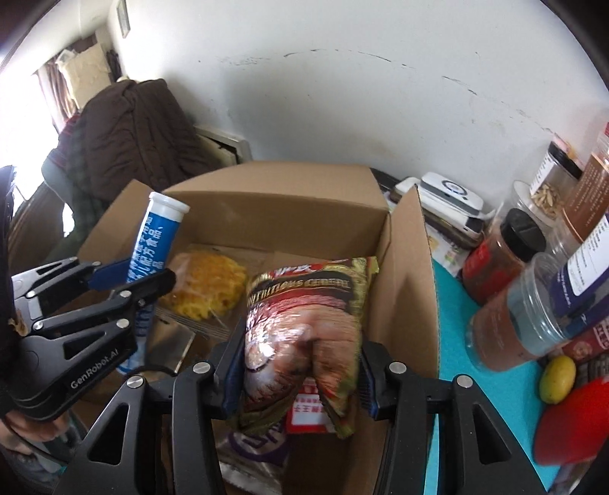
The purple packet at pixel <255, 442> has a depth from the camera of 4.6 inches.
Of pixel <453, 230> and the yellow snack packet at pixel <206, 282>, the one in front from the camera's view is the yellow snack packet at pixel <206, 282>.
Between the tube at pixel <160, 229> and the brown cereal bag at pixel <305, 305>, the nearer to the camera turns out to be the brown cereal bag.
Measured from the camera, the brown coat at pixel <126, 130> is 16.2 inches away.
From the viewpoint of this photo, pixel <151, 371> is 6.1 inches away.
